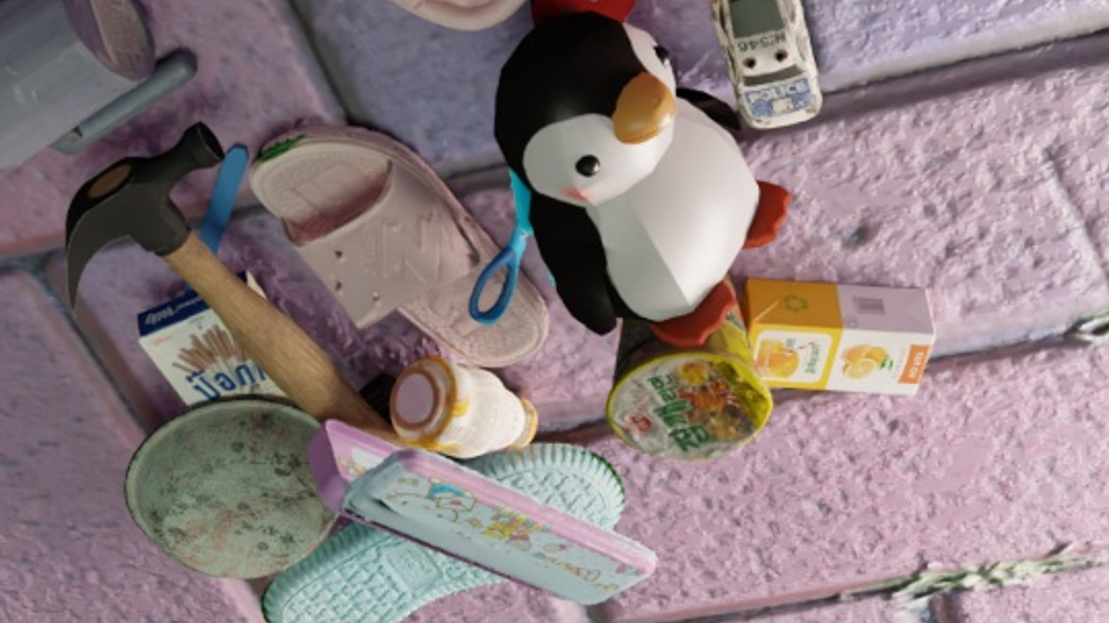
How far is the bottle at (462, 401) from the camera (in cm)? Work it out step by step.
Edge pixels: (391, 391), (536, 433)
Physical span across the line of sight ≈ 10.0 cm
Span in pixels = √((536 - 391)² + (433 - 391)²) = 151 px
Focal length ≈ 1890 px
Depth = focal length · physical span / span in pixels = 1890 · 10.0 / 151 = 125.2 cm
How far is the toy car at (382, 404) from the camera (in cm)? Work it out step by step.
Edge pixels: (361, 395), (442, 396)
Physical span across the line of sight ≈ 5.6 cm
Span in pixels = √((442 - 361)² + (396 - 395)²) = 81 px
Depth = focal length · physical span / span in pixels = 1890 · 5.6 / 81 = 130.7 cm
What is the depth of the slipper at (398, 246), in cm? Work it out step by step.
Edge pixels: (294, 129), (496, 367)
Physical span across the line of sight ≈ 19.4 cm
Span in pixels = √((496 - 294)² + (367 - 129)²) = 312 px
Depth = focal length · physical span / span in pixels = 1890 · 19.4 / 312 = 117.5 cm
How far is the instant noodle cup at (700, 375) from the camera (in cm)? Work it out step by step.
Edge pixels: (650, 322), (699, 460)
Physical span across the line of sight ≈ 9.1 cm
Span in pixels = √((699 - 650)² + (460 - 322)²) = 146 px
Depth = focal length · physical span / span in pixels = 1890 · 9.1 / 146 = 117.8 cm
